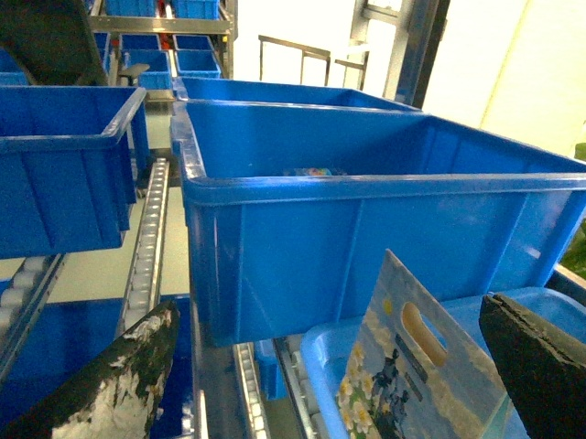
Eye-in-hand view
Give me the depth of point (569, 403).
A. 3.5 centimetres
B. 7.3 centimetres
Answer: B. 7.3 centimetres
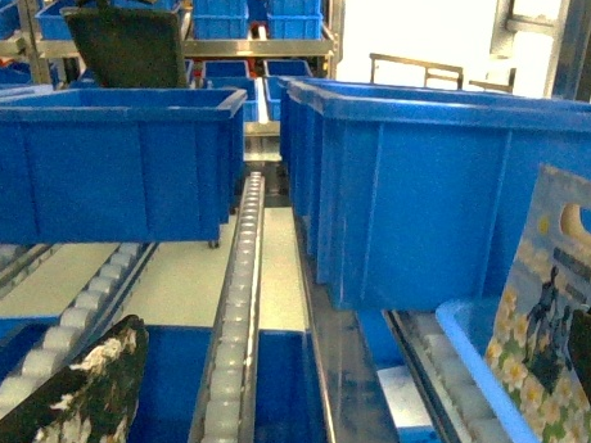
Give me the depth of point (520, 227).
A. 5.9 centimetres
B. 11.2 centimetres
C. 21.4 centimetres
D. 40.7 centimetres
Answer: D. 40.7 centimetres
